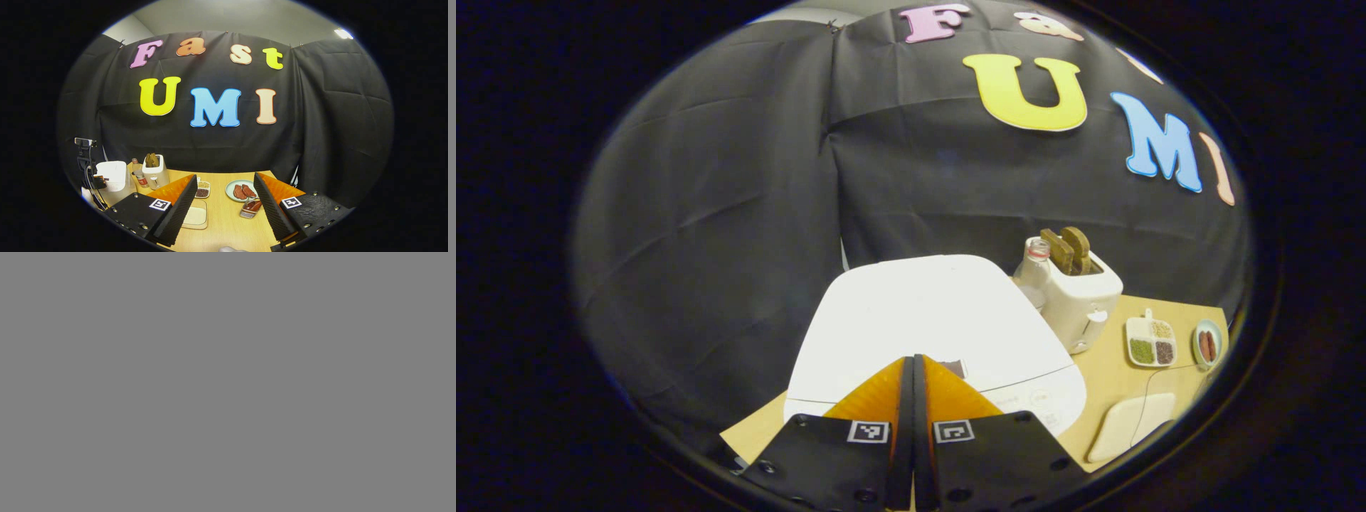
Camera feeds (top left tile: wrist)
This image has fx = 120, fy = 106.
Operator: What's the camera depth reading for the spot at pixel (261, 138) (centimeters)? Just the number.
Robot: 88.1
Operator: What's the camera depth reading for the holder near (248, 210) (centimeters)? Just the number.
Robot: 34.0
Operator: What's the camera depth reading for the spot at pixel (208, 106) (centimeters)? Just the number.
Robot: 77.8
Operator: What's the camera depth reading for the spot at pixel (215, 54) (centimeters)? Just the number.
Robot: 73.8
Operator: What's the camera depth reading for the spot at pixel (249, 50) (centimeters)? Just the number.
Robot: 79.9
